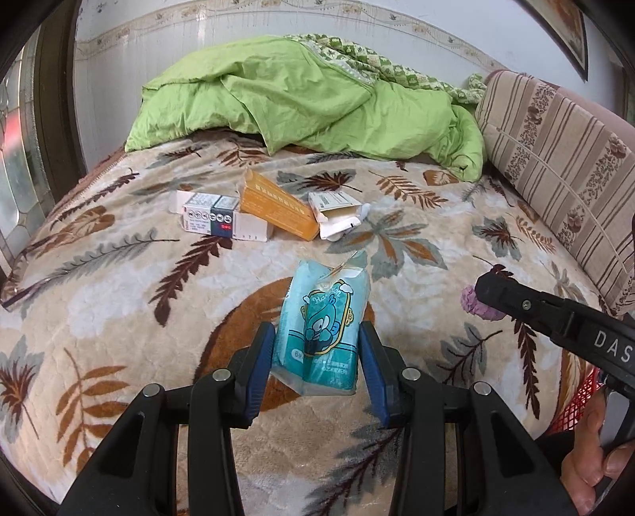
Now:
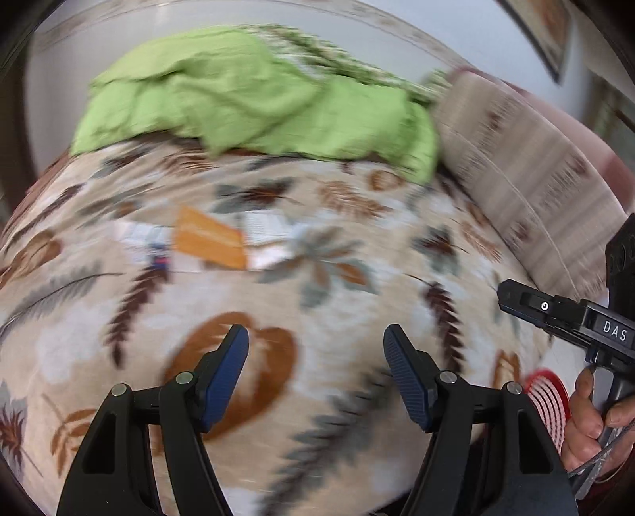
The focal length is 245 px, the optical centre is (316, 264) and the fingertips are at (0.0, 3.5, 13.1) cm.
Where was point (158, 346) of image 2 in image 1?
[214, 305]
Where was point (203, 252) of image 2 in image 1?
[272, 216]
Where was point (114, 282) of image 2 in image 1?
[169, 246]
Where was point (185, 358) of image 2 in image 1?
[244, 317]
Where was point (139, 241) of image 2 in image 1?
[201, 207]
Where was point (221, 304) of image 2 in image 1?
[287, 269]
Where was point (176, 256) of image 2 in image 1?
[239, 225]
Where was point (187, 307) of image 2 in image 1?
[250, 270]
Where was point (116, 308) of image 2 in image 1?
[169, 268]
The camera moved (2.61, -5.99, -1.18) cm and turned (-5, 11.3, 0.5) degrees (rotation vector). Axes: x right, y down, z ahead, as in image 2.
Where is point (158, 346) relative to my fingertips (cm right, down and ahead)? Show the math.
Same point in image 1: (214, 305)
Lens distortion: too large to triangulate
Depth: about 19.2 cm
Right of the camera: about -15.4 cm
Down from the camera: about 8.0 cm
Offset = (right, down, depth) - fingertips = (-15.4, 8.0, 19.2) - (0.0, 3.5, 13.1) = (-15.4, 4.5, 6.1) cm
Between the fingers? no
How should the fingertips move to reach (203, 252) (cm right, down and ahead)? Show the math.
Same point in image 1: (272, 216)
Lens distortion: small
Corrected for the turn = (272, 216) rotated by (5, -11.3, -0.5) degrees = (217, 190)
Parallax in y = 190 - 252 = -62 px
Pixels from centre = 190 - 264 = -74 px
Depth = (focal length * move down - pixels from centre * move ahead) / parallax = (245 * (-5.99) - (-74) * (-1.18)) / (-62) = (-1467.55 - 87.32) / (-62) = -1554.87 / (-62) = 25.1 cm
Right of the camera: about -12.6 cm
Down from the camera: about -1.4 cm
Offset = (right, down, depth) - fingertips = (-12.6, -1.4, 25.1) - (0.0, 3.5, 13.1) = (-12.6, -4.9, 12.0) cm
Between the fingers? no
